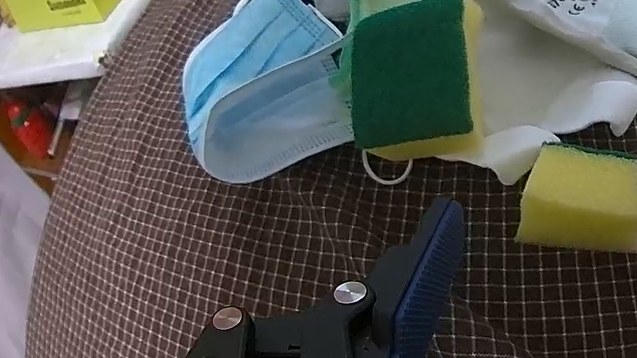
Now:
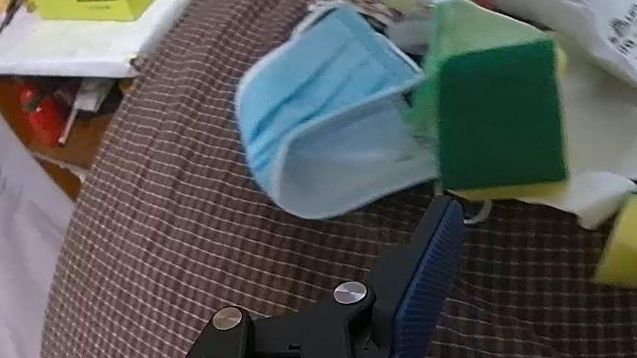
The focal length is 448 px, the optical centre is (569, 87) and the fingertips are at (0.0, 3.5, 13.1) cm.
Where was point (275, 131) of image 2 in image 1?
[210, 105]
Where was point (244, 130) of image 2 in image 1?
[187, 108]
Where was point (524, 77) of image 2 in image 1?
[435, 30]
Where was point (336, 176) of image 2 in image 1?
[266, 143]
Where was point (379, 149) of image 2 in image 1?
[310, 116]
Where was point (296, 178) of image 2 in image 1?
[228, 147]
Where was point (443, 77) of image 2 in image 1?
[357, 36]
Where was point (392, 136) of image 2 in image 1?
[322, 102]
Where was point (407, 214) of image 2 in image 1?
[332, 178]
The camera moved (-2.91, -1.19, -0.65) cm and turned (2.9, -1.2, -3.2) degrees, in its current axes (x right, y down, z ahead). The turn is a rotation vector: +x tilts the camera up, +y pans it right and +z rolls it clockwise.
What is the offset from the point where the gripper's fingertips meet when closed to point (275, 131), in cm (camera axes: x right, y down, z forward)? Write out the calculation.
Same point in image 1: (210, 105)
Lens distortion: too large to triangulate
Depth by eye ≈ 16.0 cm
Right of the camera ≈ -12.5 cm
Down from the camera ≈ 1.9 cm
From the fingertips = (right, down, depth) - fingertips = (-12.5, 1.9, 16.0) - (0.0, 3.5, 13.1) = (-12.5, -1.6, 2.9) cm
Between the fingers? no
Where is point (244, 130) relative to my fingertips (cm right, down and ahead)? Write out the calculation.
Same point in image 1: (187, 108)
Lens distortion: too large to triangulate
Depth by eye ≈ 16.1 cm
Right of the camera ≈ -14.6 cm
Down from the camera ≈ 1.9 cm
From the fingertips = (right, down, depth) - fingertips = (-14.6, 1.9, 16.1) - (0.0, 3.5, 13.1) = (-14.6, -1.6, 3.0) cm
Between the fingers? no
